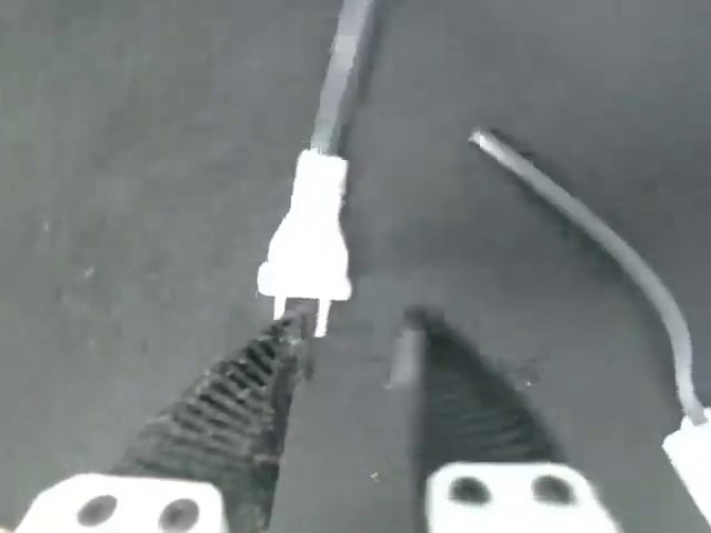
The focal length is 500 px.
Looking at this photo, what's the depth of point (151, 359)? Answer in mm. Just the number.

168

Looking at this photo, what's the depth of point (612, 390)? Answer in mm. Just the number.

168

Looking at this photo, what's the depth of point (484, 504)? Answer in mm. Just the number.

75

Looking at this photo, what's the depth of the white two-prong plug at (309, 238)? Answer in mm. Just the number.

143

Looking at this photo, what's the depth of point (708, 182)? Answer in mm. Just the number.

133

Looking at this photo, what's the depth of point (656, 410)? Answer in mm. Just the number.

172

